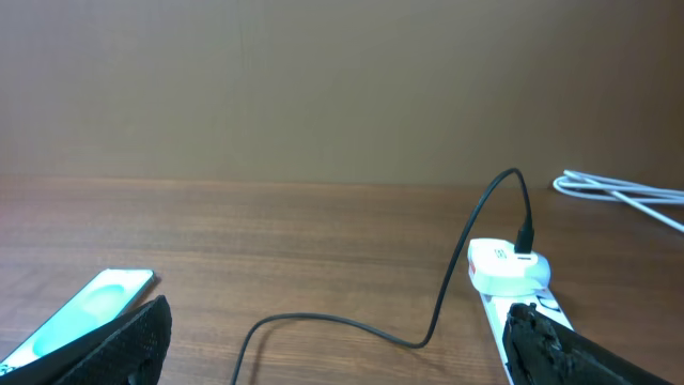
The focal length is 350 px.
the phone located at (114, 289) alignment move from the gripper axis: 246 millimeters left and 182 millimeters down.
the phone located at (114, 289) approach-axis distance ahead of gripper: 224 millimeters.
